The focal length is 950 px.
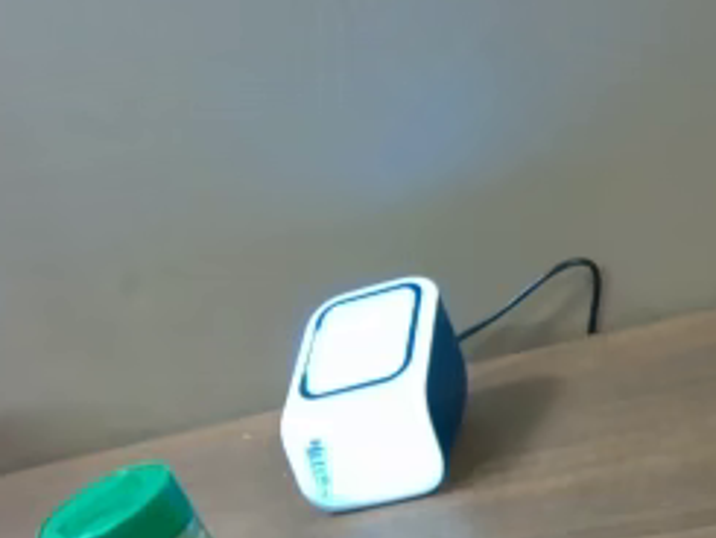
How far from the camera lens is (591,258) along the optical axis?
0.618m

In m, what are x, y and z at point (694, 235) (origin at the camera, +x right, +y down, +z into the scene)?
(0.215, -0.023, 0.588)

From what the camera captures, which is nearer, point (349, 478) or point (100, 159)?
point (349, 478)

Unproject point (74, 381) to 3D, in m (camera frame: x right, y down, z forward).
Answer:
(-0.217, 0.091, 0.798)

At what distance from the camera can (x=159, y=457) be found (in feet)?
2.436

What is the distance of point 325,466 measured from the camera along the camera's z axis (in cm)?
53.4

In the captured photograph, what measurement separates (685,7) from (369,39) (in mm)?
193

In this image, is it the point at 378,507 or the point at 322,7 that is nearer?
the point at 378,507

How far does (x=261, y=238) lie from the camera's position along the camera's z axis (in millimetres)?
693

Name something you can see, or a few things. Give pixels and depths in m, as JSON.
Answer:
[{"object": "scanner", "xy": [372, 396], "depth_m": 0.521}]

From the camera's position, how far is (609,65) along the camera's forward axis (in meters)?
0.567

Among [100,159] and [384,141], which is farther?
[100,159]

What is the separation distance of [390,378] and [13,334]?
1.275ft

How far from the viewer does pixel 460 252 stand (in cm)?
64.7

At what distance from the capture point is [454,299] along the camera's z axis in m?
0.663

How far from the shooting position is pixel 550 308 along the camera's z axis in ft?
2.100

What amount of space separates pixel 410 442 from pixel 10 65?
0.387 meters

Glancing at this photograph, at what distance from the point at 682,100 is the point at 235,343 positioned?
1.212 feet
